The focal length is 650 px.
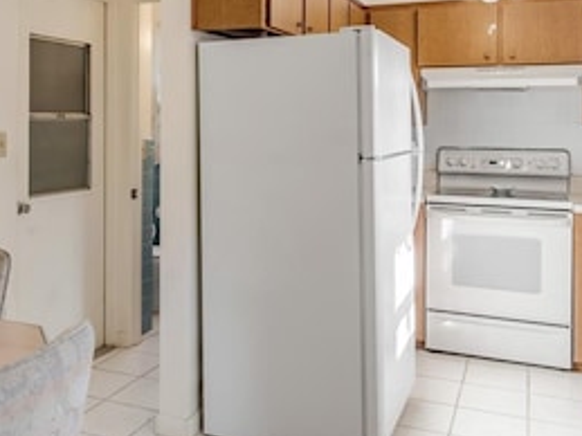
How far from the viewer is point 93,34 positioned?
366 centimetres

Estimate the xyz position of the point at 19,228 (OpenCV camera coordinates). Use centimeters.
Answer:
(-140, 4, 326)

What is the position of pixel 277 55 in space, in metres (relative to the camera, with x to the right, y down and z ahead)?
(-0.06, -0.70, 2.67)

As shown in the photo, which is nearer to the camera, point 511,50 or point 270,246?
point 270,246

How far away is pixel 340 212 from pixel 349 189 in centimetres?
10

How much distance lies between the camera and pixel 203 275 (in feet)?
9.66

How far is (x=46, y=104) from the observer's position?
342cm

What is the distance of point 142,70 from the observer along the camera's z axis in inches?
159

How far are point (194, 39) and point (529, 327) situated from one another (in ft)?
8.17

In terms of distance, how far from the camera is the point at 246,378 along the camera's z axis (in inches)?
115

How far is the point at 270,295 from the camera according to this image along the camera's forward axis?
2827 mm

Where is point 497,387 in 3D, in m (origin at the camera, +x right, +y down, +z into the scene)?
(1.07, 0.87, 3.62)

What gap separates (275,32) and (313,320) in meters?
1.32

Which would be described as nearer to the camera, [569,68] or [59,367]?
[59,367]

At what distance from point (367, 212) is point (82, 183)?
1.90m

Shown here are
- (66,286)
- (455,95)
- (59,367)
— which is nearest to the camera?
(59,367)

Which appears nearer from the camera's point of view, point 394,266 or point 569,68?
point 394,266

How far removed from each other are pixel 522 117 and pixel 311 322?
235cm

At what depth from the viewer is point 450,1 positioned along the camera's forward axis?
4.10m

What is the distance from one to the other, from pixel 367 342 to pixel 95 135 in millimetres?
2073

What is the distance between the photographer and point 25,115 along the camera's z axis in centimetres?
321

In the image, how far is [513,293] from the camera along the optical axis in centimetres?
385

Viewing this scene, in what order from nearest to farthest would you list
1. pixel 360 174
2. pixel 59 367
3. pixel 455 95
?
pixel 59 367, pixel 360 174, pixel 455 95
